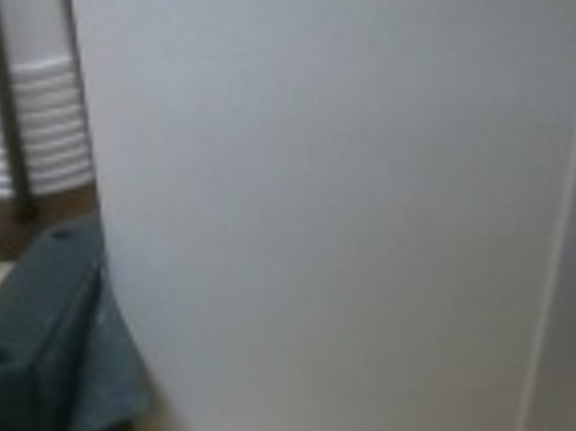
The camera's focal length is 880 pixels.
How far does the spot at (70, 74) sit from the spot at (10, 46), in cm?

2.0

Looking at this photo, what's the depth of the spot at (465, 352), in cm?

5.6

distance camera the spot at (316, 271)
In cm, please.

5.6

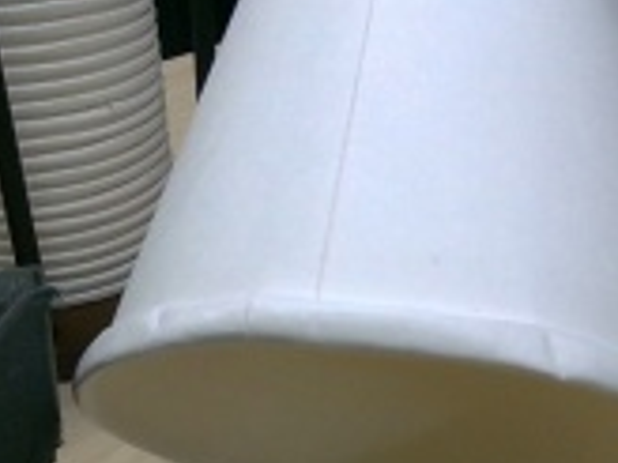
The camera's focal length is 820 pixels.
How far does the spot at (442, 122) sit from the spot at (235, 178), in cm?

1.9

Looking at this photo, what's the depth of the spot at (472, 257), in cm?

6.1

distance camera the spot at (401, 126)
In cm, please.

6.9

